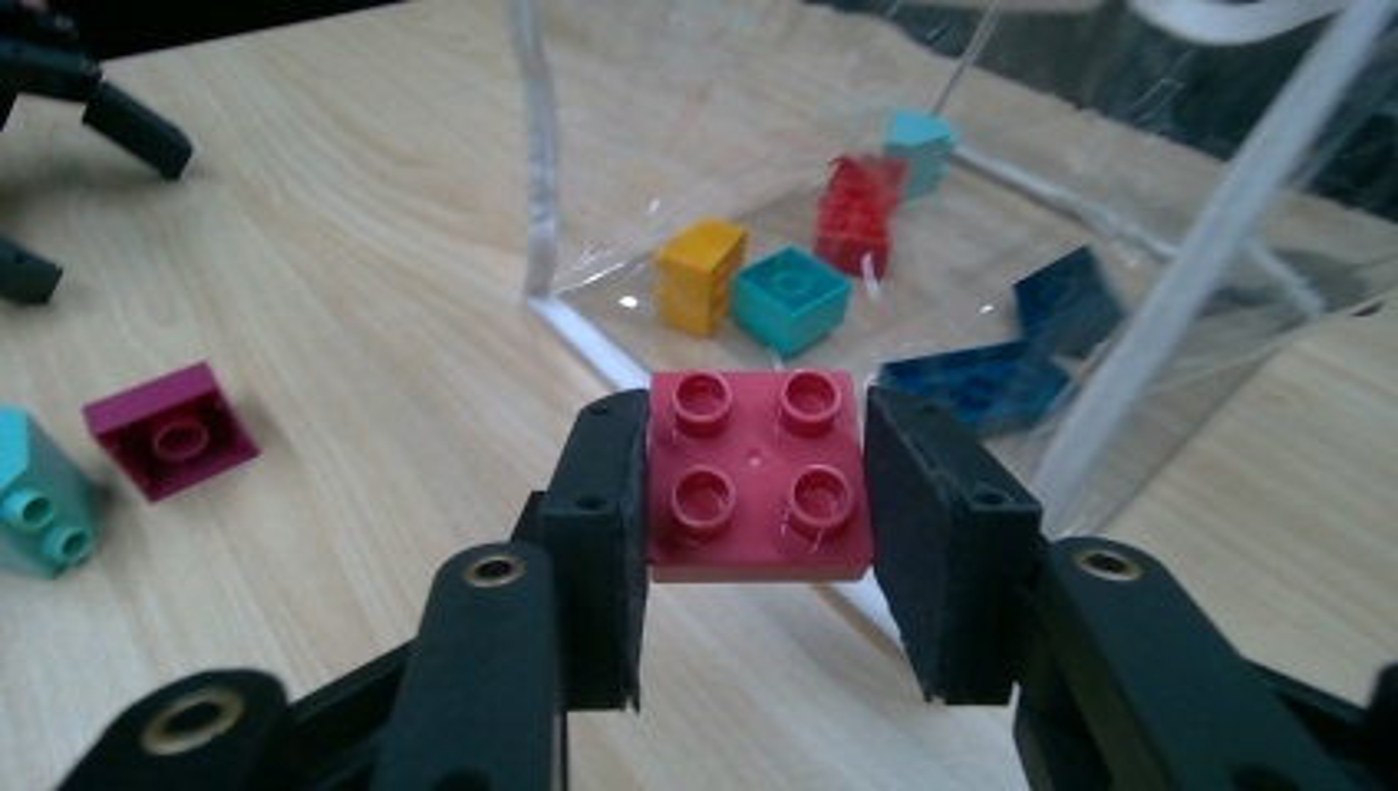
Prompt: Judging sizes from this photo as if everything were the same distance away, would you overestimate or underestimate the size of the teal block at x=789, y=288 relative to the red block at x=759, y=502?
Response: underestimate

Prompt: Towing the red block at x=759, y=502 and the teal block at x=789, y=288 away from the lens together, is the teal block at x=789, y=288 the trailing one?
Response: no

